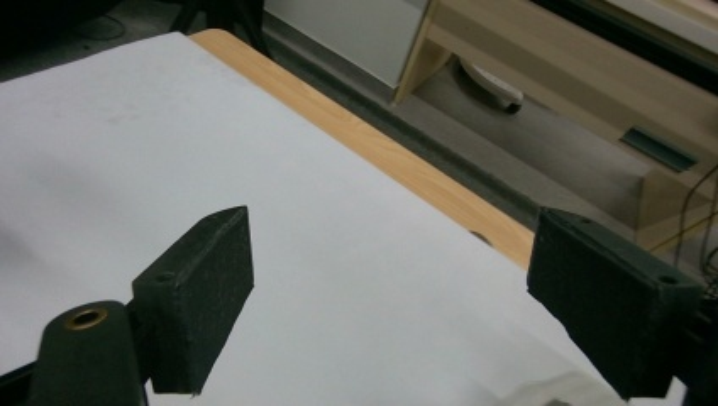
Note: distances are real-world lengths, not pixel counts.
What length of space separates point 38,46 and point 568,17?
1782 millimetres

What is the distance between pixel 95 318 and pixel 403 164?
47.9 cm

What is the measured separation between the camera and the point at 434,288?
1.280ft

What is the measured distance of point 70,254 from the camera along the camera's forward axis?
32.2 cm

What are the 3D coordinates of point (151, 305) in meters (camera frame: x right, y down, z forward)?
(-0.036, 0.018, 0.064)

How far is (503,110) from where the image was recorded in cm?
180.9

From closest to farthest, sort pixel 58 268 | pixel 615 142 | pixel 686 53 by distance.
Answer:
pixel 58 268
pixel 686 53
pixel 615 142

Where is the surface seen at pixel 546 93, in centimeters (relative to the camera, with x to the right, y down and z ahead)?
(66.0, -38.2, 128.4)

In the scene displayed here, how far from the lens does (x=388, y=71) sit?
5.109 ft

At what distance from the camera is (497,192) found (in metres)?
1.44

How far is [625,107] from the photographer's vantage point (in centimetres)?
116.7

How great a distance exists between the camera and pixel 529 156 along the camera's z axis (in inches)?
64.07

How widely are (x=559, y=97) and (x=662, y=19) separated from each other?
33.6cm

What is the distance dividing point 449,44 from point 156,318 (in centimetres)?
149.3

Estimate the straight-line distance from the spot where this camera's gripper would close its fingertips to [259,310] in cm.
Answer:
25.6

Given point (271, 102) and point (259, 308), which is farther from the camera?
point (271, 102)

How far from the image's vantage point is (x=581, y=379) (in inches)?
14.34

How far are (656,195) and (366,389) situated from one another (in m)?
1.75

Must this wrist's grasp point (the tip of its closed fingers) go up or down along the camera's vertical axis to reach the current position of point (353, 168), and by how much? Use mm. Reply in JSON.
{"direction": "up", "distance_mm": 50}

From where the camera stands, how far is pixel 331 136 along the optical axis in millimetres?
520

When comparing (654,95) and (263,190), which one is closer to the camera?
(263,190)

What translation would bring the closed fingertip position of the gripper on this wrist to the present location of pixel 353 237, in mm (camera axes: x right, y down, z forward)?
(-14, 32, 292)

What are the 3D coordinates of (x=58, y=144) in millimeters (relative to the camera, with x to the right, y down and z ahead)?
(-318, -61, 387)

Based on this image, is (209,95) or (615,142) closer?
(209,95)

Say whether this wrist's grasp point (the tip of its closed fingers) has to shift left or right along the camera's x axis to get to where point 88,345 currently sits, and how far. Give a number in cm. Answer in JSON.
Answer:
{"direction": "left", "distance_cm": 4.9}

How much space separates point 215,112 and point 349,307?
0.30 metres

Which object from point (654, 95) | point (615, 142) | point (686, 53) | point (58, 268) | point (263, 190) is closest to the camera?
point (58, 268)
